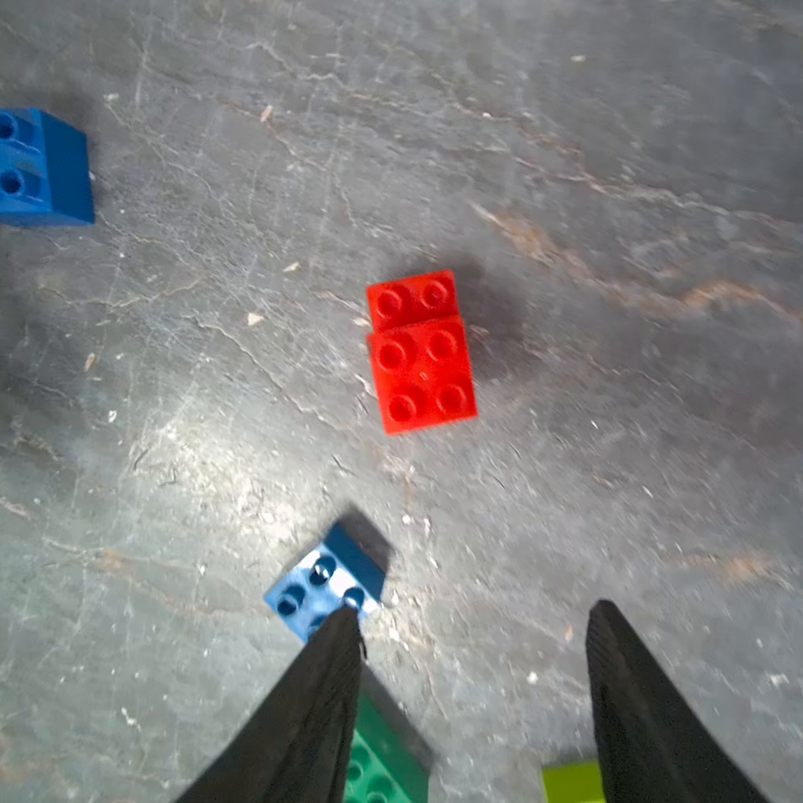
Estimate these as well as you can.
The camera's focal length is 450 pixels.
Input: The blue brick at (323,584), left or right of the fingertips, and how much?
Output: Something like 2.2 inches to the left.
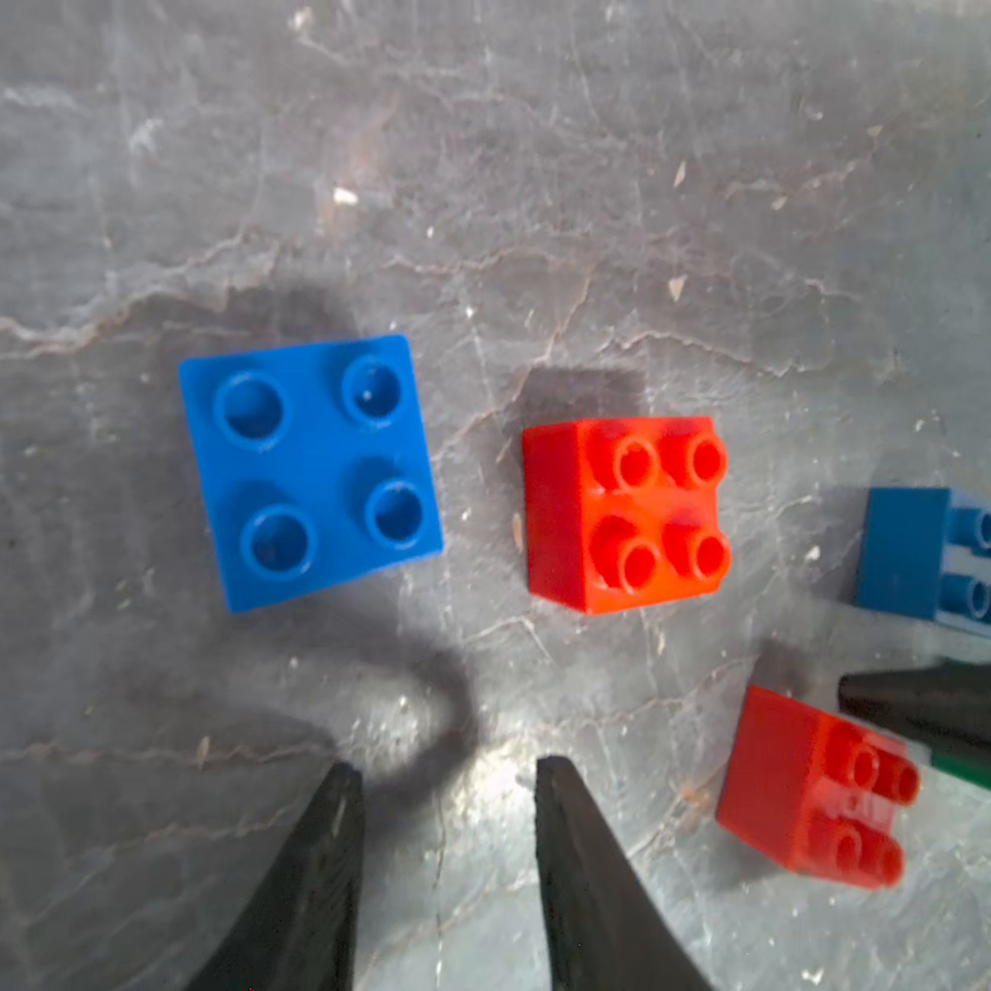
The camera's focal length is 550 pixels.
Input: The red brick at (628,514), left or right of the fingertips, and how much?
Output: Something like 1.3 inches to the right.
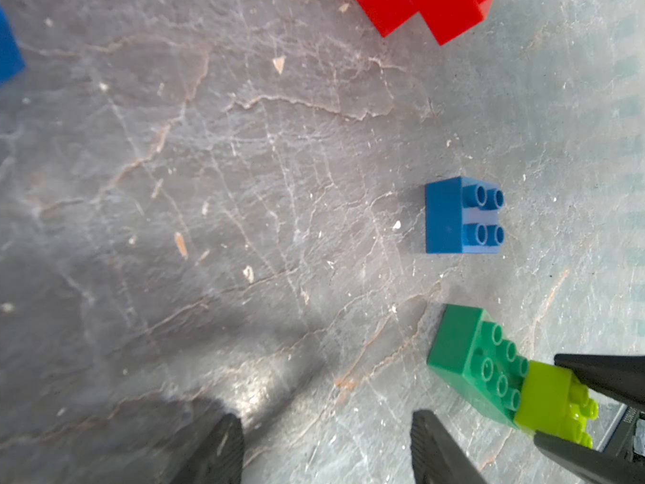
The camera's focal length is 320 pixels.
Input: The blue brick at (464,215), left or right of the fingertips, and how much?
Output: Something like 2.5 inches to the right.
